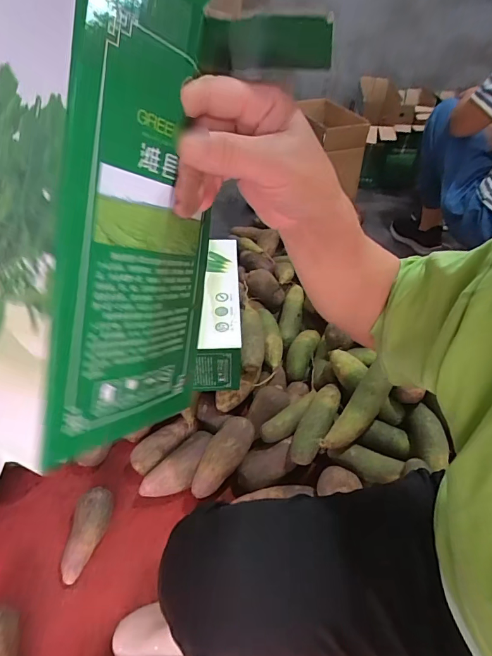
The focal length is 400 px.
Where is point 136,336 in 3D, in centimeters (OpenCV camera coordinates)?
(-6.7, 0.5, 24.8)

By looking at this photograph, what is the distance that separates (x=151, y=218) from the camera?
23.1 cm

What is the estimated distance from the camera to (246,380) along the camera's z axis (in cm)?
89.0

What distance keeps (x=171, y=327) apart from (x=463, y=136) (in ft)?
3.984

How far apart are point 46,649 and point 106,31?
2.684 feet

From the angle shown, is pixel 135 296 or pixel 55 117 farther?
pixel 135 296

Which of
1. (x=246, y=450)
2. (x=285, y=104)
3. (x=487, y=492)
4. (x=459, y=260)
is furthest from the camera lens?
(x=246, y=450)

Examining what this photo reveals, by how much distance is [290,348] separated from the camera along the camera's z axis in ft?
3.163

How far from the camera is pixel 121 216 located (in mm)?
216

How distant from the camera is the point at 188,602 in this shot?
33.7 cm

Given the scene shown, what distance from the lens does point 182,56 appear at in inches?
8.67

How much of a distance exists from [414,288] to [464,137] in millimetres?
1076

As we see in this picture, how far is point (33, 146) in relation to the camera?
0.653ft

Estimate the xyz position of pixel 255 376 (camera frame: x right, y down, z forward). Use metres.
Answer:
(0.022, 0.107, 0.894)

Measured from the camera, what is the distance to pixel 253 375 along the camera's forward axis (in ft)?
2.919

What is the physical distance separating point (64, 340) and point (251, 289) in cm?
89.0

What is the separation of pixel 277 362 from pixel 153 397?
2.189 ft

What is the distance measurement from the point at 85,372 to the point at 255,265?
1122 millimetres

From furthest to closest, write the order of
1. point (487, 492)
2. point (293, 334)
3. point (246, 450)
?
1. point (293, 334)
2. point (246, 450)
3. point (487, 492)

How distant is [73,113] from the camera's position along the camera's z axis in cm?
18.3

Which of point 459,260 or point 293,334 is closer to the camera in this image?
point 459,260

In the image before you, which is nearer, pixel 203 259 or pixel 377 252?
pixel 203 259

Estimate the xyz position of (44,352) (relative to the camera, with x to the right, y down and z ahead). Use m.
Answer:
(-0.101, 0.012, 0.203)
